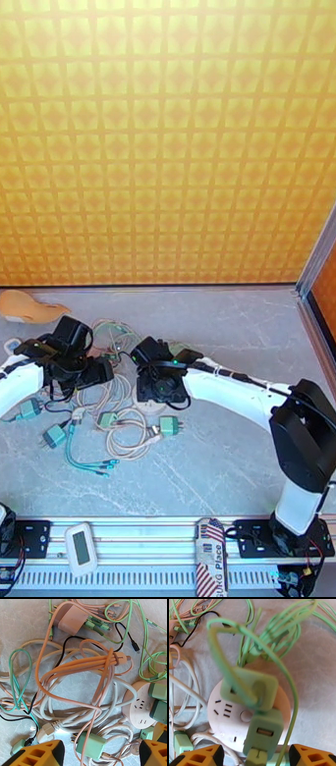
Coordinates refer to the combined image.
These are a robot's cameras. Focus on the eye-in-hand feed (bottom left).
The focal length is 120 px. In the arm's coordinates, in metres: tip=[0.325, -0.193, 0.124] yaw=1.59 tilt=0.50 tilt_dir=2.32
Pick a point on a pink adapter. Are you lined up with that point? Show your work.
Pink adapter: pixel (72, 618)
Where the gripper would land: (76, 705)
Gap right in the image ≈ -0.012 m
Gap up in the image ≈ 0.138 m
Image right, in the arm's axes = (cos(yaw), sin(yaw)) = (cos(1.59), sin(1.59)) = (-0.019, 1.000)
Image up, in the arm's axes = (-sin(yaw), cos(yaw)) = (-1.000, -0.019)
Move = gap right * image right + gap up * image up = -0.012 * (-0.019, 1.000) + 0.138 * (-1.000, -0.019) = (-0.138, -0.015) m
New position = tip + move = (0.325, -0.193) + (-0.138, -0.015) = (0.187, -0.208) m
Length of the move = sqrt((-0.138)^2 + (-0.015)^2) = 0.139 m
Lined up (within 0.02 m)? 0.139 >= 0.02, so no
